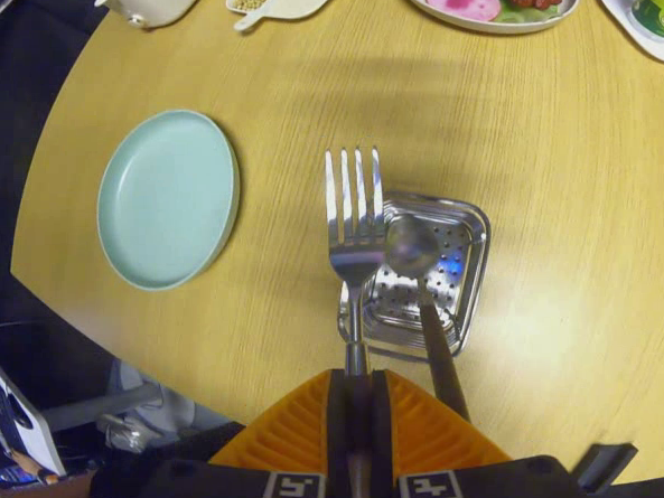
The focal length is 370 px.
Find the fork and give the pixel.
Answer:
(354,224)

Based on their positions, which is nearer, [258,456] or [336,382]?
[258,456]

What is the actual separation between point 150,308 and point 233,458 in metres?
0.35

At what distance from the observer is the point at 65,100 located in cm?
49.4

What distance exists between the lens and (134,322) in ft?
1.26

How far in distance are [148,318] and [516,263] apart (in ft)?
1.25

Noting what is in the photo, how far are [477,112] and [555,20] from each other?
0.15 m

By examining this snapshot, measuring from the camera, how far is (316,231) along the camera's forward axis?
32.0cm

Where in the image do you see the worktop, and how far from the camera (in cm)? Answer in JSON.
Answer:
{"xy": [623, 186], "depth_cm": 23.3}

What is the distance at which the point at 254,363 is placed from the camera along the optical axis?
33.3 cm

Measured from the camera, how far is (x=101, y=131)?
438 mm

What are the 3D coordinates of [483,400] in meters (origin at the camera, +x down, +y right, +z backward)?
(0.147, 0.122, -0.264)

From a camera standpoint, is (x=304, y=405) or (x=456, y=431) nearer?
(x=456, y=431)

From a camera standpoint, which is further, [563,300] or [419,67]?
[419,67]

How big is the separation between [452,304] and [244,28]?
0.40 m

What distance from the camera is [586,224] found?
9.62 inches

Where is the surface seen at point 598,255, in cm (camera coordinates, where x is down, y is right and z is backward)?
(0.9, 21.3, -24.0)

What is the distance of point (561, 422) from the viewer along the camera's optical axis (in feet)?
0.78

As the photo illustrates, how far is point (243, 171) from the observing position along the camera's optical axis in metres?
0.35
